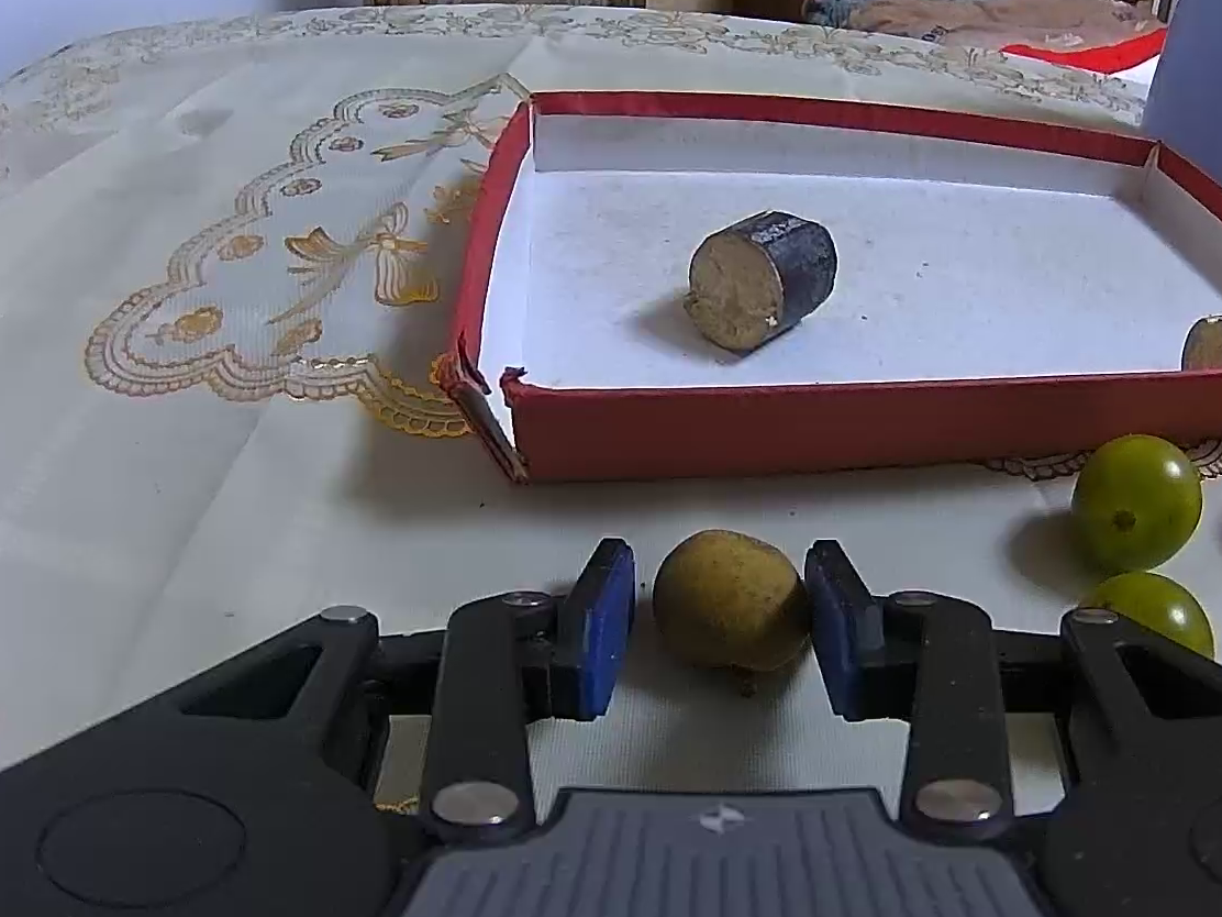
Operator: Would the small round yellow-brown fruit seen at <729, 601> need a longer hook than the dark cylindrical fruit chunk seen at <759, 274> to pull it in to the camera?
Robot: no
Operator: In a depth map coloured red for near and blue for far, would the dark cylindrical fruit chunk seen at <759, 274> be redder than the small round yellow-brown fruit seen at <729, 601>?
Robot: no
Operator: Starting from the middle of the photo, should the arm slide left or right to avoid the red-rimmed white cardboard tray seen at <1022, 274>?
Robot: left
